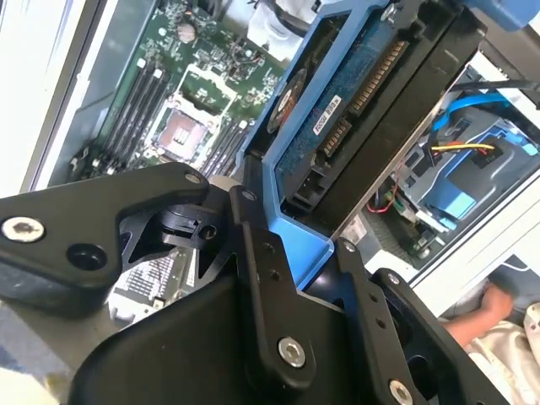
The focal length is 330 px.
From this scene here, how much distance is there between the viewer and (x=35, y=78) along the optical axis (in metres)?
0.418

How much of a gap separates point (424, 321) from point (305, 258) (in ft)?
0.134

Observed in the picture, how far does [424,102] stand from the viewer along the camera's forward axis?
0.108m

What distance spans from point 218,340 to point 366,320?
3.8 cm

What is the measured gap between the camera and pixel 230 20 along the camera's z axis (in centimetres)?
39.0

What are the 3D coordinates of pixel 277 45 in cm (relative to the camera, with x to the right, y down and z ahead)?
(0.7, -15.0, 31.9)

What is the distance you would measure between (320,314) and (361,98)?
0.237 feet

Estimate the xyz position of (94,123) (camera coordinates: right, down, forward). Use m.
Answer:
(-0.214, -0.096, 0.406)

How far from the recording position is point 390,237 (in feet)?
1.376

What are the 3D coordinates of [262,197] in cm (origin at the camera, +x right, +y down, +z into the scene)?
(-0.3, -0.2, 12.8)

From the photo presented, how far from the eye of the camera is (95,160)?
435 mm

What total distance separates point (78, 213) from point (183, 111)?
0.375 meters

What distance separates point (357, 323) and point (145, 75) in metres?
0.401

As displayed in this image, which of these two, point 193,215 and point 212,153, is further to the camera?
point 212,153

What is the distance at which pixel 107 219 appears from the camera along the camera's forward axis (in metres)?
0.075

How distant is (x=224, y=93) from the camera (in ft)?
1.369

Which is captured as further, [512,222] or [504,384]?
[504,384]

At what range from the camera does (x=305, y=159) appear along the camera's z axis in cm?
12.7

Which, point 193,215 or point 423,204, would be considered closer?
point 193,215

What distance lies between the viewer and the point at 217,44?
39.0 centimetres

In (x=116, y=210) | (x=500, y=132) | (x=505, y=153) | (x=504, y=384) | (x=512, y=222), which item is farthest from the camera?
(x=504, y=384)

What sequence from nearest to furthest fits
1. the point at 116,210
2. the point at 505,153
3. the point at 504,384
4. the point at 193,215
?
the point at 116,210
the point at 193,215
the point at 505,153
the point at 504,384

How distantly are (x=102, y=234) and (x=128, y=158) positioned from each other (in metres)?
0.415
